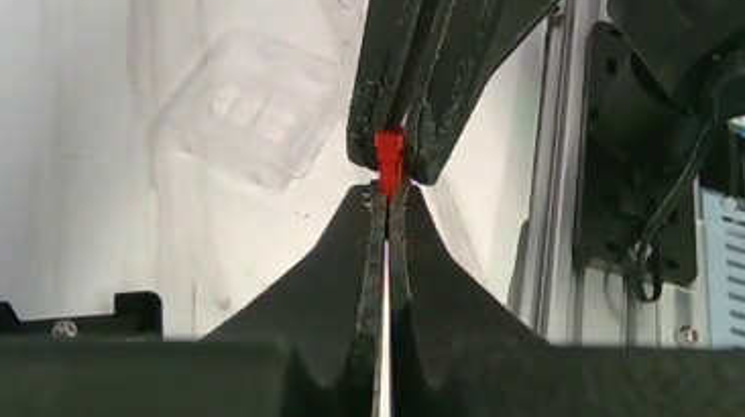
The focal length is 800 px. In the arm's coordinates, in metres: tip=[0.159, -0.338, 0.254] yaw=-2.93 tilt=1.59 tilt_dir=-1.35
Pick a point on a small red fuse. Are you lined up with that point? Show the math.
Small red fuse: pixel (387, 161)
Going straight down, the gripper lands at: (353, 196)
Error right in the image ≈ 0.003 m
Error up in the image ≈ -0.004 m
Image right, in the arm's axes = (cos(yaw), sin(yaw)) = (cos(-2.93), sin(-2.93)) = (-0.978, -0.210)
Image up, in the arm's axes = (-sin(yaw), cos(yaw)) = (0.210, -0.978)
Move = error right × image right + error up × image up = 0.003 × (-0.978, -0.210) + (-0.004) × (0.210, -0.978) = (-0.004, 0.003) m
Target = tip + move = (0.159, -0.338) + (-0.004, 0.003) = (0.155, -0.335) m
Distance to move = √((-0.004)² + 0.003²) = 0.005 m
Lined up (within 0.02 m)? 0.005 < 0.02, so yes
